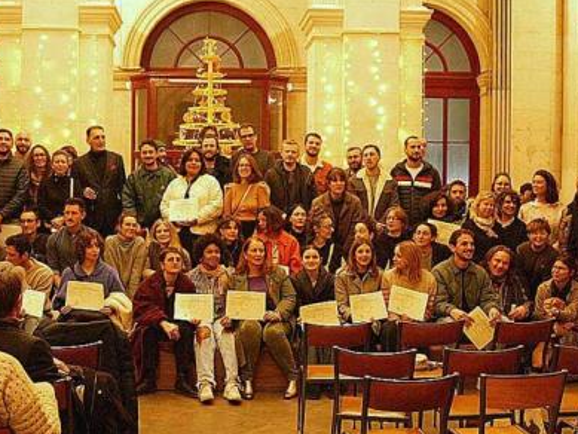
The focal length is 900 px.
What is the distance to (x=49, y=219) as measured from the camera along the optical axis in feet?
27.1

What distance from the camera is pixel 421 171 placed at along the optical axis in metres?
8.78

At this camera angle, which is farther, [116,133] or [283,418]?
[116,133]

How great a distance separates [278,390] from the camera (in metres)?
7.09

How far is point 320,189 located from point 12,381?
603 centimetres

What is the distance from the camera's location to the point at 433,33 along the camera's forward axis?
52.4ft

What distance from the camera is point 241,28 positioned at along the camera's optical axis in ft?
50.9

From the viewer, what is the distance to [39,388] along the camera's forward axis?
3104 mm

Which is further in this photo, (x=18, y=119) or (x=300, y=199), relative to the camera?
(x=18, y=119)

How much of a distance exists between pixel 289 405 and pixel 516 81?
906 cm

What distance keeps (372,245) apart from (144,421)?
2.33 meters

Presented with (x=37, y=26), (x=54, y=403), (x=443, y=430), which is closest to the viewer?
(x=54, y=403)

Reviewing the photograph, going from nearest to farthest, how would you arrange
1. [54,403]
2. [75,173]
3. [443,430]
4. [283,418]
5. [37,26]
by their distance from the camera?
[54,403], [443,430], [283,418], [75,173], [37,26]

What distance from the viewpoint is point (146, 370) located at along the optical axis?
276 inches

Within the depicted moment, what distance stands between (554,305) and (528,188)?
140 inches

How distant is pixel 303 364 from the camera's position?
5653 mm

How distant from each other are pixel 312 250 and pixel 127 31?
876cm

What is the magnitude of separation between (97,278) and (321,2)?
5.24 metres

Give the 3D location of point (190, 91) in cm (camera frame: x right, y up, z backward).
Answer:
(-157, 201, -1429)

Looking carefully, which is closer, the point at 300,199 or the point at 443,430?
the point at 443,430

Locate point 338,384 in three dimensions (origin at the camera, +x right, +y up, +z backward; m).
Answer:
(0.26, -0.89, -4.82)

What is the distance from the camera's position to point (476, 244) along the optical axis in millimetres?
8062

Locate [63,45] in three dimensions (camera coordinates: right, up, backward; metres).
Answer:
(-2.56, 1.94, -10.05)
